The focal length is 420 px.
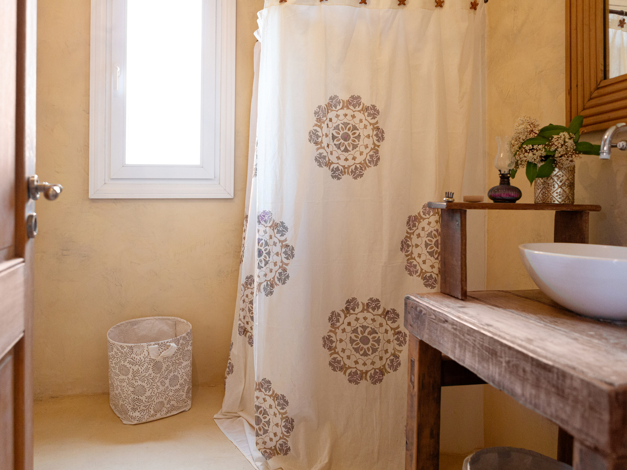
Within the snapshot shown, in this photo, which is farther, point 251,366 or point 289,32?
point 251,366

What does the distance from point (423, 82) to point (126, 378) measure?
1.58 meters

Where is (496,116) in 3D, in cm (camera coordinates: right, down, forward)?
(65, -42, 151)

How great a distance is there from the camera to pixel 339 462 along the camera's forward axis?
1435 mm

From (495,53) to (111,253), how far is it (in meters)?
1.77

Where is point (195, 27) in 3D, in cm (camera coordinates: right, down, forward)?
(-54, -95, 190)

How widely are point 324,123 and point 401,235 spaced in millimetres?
468

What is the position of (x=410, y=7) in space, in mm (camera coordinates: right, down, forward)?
(328, -775, 1440)

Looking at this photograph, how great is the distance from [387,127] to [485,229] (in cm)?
53

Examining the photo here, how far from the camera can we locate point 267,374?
1.45 metres

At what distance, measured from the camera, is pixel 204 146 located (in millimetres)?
1910

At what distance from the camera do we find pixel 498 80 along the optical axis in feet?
4.93

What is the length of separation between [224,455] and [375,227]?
3.24ft

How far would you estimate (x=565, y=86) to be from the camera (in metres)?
1.21

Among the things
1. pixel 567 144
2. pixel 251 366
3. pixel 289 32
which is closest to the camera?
pixel 567 144

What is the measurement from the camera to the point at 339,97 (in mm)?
1447

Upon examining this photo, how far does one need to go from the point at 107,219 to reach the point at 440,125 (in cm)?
146

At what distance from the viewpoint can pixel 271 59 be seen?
1.47m

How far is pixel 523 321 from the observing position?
2.57 ft

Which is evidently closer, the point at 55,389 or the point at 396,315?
the point at 396,315

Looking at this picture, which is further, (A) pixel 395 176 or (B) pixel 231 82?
(B) pixel 231 82

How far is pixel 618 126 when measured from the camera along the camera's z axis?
884 mm

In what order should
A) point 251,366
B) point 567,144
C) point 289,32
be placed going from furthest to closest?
point 251,366
point 289,32
point 567,144
